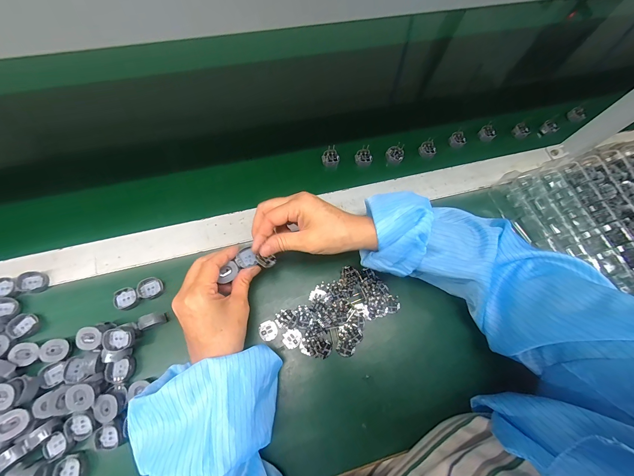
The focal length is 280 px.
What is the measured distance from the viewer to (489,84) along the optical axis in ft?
3.544

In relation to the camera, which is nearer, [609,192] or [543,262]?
[543,262]

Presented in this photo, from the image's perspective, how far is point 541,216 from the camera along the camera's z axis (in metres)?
0.434

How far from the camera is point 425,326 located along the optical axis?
0.369 m

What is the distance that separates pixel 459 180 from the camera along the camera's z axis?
17.89 inches

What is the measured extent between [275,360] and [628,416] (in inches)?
10.68

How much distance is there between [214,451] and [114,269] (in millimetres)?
267

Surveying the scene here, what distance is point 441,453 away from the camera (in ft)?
0.890

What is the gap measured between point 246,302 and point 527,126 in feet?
1.850

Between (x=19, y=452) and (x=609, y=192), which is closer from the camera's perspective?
(x=19, y=452)

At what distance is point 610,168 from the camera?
44.3 cm

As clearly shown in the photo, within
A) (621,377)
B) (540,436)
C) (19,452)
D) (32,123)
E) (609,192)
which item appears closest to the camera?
(621,377)

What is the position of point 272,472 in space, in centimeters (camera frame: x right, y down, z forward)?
(-4.6, 24.3, 28.6)

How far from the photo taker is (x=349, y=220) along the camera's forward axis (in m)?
0.305

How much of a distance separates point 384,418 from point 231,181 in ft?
2.839

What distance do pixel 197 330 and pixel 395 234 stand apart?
0.227 meters

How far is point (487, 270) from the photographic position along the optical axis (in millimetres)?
307

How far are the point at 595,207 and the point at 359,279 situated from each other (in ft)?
1.293

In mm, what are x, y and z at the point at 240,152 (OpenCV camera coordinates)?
(-329, -367, 1181)

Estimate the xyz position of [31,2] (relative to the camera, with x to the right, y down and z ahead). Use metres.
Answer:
(-0.475, -0.392, 0.459)

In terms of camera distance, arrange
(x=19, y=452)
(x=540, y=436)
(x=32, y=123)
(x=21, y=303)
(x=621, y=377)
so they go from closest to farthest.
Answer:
(x=621, y=377) → (x=540, y=436) → (x=19, y=452) → (x=21, y=303) → (x=32, y=123)

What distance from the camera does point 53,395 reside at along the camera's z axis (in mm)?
301
